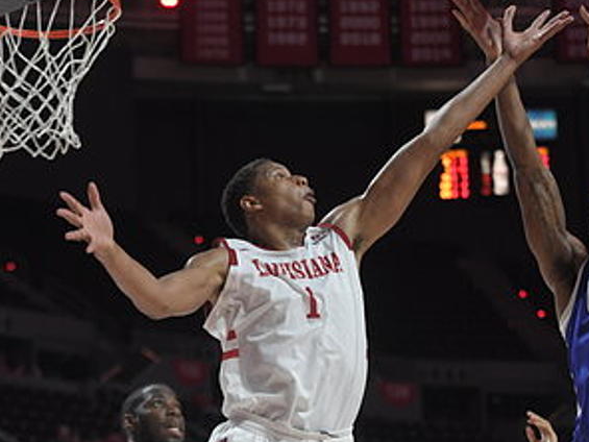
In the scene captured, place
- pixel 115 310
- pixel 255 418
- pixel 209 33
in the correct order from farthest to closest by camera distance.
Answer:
pixel 115 310 → pixel 209 33 → pixel 255 418

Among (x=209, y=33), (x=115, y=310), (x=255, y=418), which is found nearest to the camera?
(x=255, y=418)

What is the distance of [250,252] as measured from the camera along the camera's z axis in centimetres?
435

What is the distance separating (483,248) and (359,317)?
730 inches

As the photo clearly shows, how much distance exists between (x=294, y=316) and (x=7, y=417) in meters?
13.7

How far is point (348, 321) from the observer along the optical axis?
4312mm

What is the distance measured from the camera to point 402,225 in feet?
73.0

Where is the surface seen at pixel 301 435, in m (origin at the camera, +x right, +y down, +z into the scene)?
(0.02, 0.60, 4.13)

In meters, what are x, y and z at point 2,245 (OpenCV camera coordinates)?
(-4.31, 0.36, 21.85)

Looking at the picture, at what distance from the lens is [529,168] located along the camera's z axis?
4.96m

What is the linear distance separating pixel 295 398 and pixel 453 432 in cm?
1729

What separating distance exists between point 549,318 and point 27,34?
1586 cm

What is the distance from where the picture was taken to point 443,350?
22.6 meters

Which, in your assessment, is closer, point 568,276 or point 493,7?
point 568,276

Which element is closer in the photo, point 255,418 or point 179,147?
point 255,418

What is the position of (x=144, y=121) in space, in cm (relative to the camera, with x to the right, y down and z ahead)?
(-220, -146, 2175)

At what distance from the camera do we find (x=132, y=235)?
2154cm

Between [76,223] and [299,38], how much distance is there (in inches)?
535

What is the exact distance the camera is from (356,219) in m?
4.59

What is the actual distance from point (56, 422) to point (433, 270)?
771 cm

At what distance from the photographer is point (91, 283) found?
874 inches

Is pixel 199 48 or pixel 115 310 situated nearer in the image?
pixel 199 48

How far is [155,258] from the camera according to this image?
2124cm
